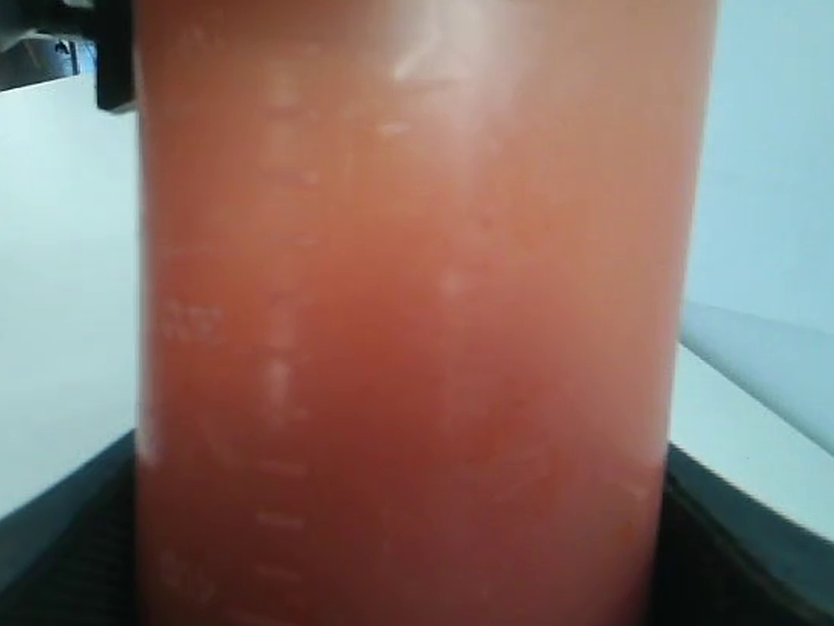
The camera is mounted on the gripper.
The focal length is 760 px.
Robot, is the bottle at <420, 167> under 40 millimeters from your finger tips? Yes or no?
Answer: no
